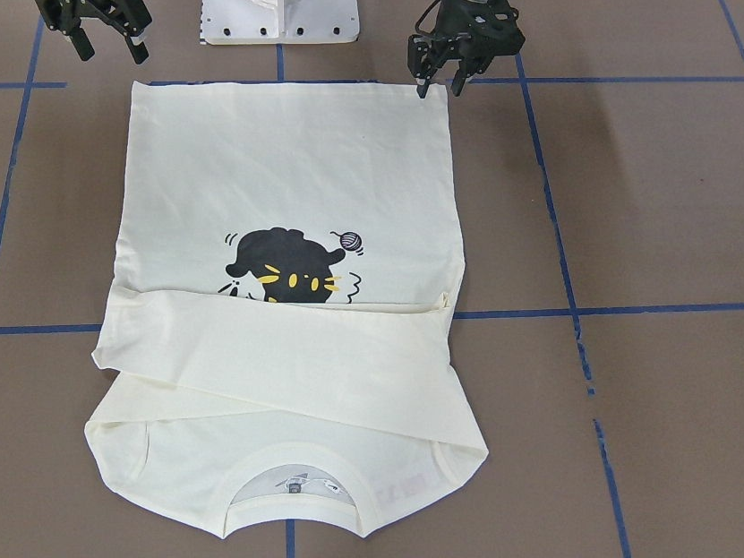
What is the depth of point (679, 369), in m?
0.830
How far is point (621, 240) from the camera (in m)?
0.911
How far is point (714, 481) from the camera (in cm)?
77.5
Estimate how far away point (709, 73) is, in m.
1.057
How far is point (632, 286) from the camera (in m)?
0.879
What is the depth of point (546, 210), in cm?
92.5
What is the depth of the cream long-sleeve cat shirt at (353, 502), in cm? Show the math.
Edges: (229, 538), (477, 466)
Real size ≈ 31.1 cm
Apparent size = √((477 - 229)² + (538 - 466)²) = 258 px
Focal length ≈ 620 px
Depth = focal length · real size / apparent size = 620 · 31.1 / 258 = 74.7 cm
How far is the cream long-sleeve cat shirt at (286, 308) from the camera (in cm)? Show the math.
Edges: (286, 81), (286, 535)
Real size ≈ 65.5 cm
Apparent size = 535 - 81 = 454 px
Depth = focal length · real size / apparent size = 620 · 65.5 / 454 = 89.4 cm
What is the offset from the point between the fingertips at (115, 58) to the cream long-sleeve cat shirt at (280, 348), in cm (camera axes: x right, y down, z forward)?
21.4, 37.9, 0.9
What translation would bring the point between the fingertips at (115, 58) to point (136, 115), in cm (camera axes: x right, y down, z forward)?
-1.8, 4.4, 14.5
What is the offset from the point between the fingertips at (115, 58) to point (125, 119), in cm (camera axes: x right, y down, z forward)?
-3.7, 4.9, 15.5
